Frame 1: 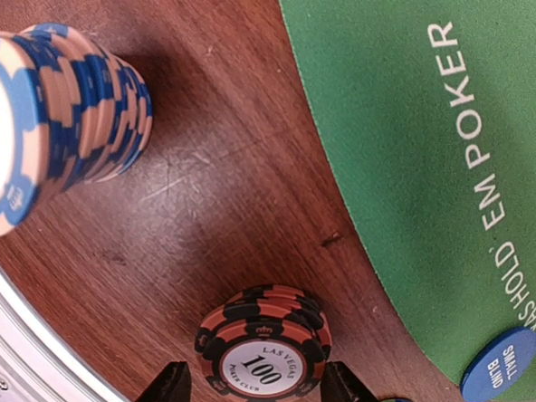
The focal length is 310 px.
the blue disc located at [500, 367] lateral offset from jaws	11.9 cm to the right
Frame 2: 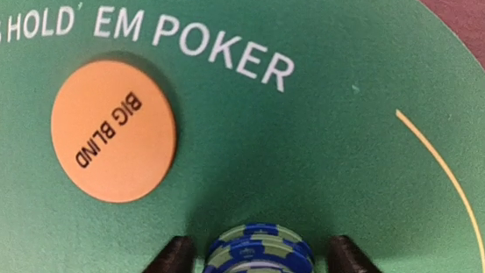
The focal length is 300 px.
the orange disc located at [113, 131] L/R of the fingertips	Left
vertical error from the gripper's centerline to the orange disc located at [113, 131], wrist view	3.8 cm up
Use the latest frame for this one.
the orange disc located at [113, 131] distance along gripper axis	1.7 cm
